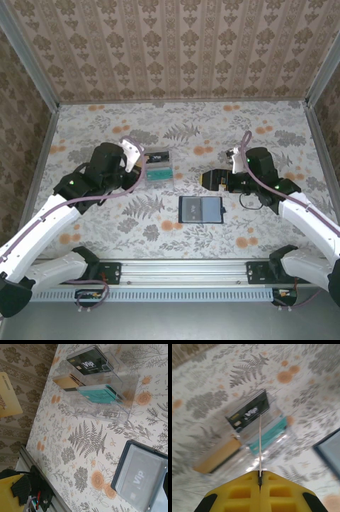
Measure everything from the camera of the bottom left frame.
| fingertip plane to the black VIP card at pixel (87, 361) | 210 millimetres. |
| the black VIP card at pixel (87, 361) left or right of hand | Left. |
